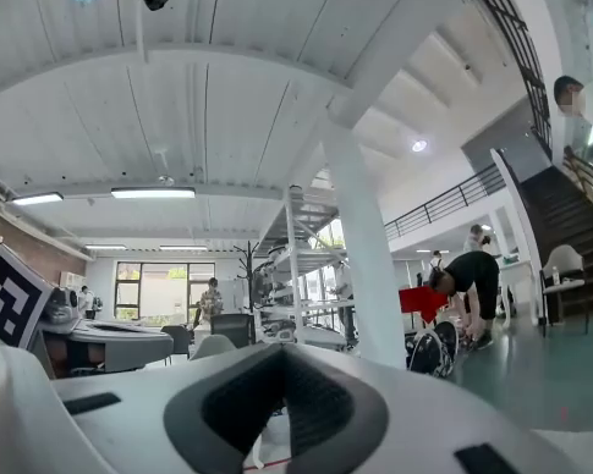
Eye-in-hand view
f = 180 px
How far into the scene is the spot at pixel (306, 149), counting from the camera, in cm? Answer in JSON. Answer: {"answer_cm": 202.5}
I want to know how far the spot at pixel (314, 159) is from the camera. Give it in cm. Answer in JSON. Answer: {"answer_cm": 197.9}
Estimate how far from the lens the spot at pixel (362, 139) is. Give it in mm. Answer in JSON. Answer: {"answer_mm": 5472}
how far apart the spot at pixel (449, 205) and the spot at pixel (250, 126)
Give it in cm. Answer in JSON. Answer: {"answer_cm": 596.8}
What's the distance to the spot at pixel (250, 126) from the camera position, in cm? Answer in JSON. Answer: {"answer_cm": 170.0}
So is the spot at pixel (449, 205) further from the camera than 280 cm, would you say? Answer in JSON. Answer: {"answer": true}
